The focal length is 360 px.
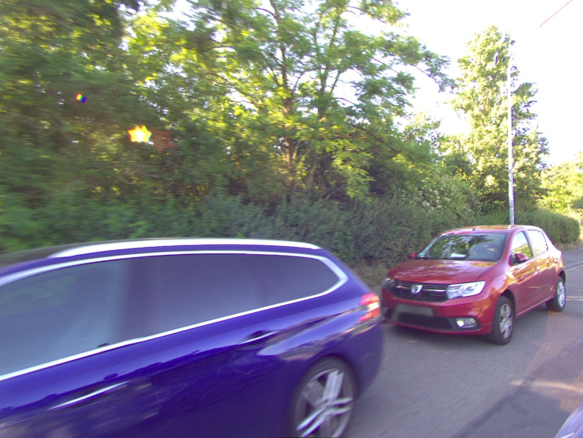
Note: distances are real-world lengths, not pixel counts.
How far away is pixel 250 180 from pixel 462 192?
8488mm

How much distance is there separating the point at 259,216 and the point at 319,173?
308 centimetres

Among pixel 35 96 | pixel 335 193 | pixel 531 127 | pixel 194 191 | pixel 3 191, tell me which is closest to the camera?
pixel 35 96

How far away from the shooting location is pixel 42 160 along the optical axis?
15.8ft

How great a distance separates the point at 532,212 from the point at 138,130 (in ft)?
56.2

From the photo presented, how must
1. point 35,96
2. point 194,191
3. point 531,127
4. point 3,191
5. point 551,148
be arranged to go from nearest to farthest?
point 35,96 → point 3,191 → point 194,191 → point 551,148 → point 531,127

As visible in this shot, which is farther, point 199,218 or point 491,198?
point 491,198

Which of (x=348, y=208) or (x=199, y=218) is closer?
(x=199, y=218)

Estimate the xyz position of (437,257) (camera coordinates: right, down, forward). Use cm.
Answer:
(226, 56, 548)

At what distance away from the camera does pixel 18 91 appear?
4350mm

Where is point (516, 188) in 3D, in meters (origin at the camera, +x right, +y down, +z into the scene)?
(9.41, -1.22, 14.65)

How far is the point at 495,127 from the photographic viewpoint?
3113 cm

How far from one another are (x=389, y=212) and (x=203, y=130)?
519 cm

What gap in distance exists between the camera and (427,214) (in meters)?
9.85

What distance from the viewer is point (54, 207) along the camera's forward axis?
15.8ft

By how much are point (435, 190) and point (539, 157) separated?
81.3ft

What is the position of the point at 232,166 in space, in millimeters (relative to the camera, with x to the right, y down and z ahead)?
(-1107, -960, 6873)

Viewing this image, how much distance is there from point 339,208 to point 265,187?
7.27ft

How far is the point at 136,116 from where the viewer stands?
5775 mm

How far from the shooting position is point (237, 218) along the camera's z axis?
6.53 m

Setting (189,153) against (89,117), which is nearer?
(89,117)

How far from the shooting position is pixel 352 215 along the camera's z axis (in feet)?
29.4

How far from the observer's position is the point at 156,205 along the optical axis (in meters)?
6.57
